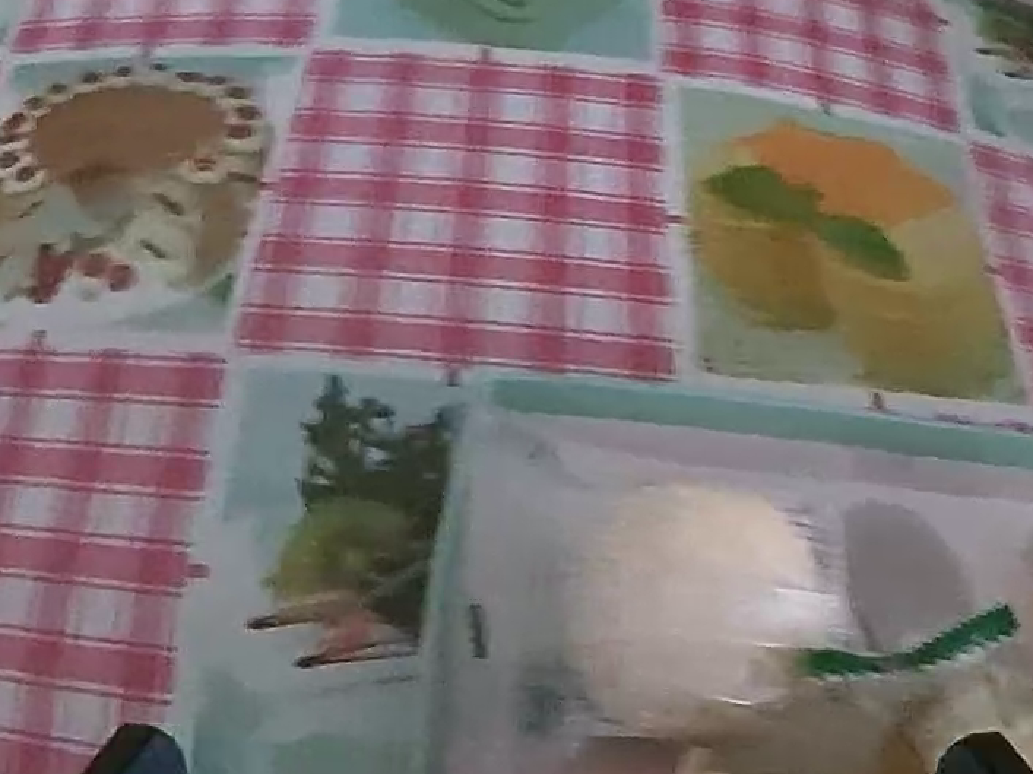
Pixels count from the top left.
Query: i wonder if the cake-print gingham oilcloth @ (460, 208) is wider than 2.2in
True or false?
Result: True
